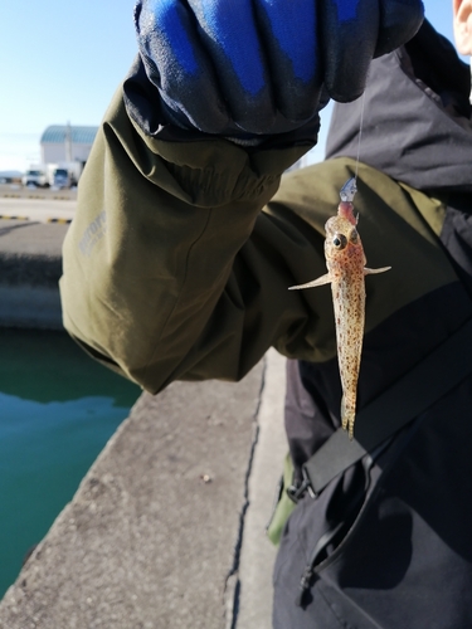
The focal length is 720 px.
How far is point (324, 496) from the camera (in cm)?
84.6
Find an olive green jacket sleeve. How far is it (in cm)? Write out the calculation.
Position in the image: (219, 253)
Edge pixels: (64, 261), (438, 249)
Apparent span = sqrt((438 - 64)**2 + (261 - 249)**2) = 374 px
Physical span ~ 38.0 cm
Depth = focal length * physical span / apparent span = 720 * 38.0 / 374 = 73.2 cm
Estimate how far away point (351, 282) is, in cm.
67.2
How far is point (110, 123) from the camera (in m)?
0.642
